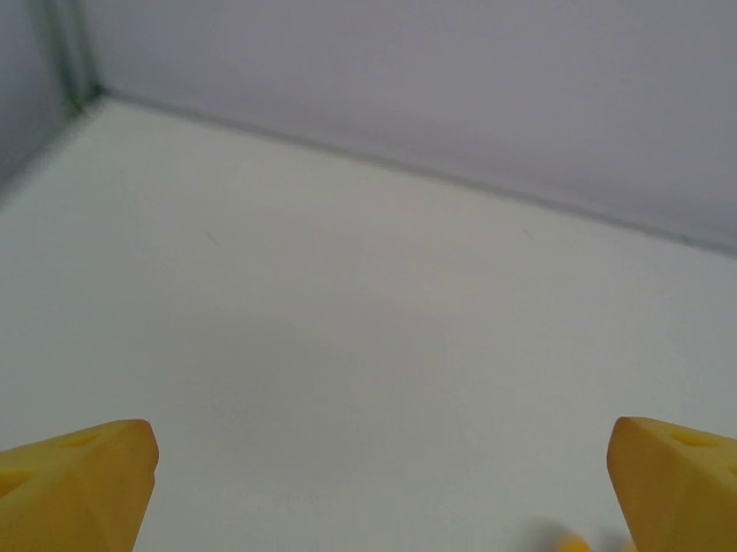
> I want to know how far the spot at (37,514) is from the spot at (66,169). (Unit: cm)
37.6
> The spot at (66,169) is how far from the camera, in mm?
362
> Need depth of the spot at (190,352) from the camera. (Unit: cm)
28.6
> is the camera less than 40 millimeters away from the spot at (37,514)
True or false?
False
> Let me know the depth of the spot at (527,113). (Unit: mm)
436
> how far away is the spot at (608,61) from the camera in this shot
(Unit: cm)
39.7
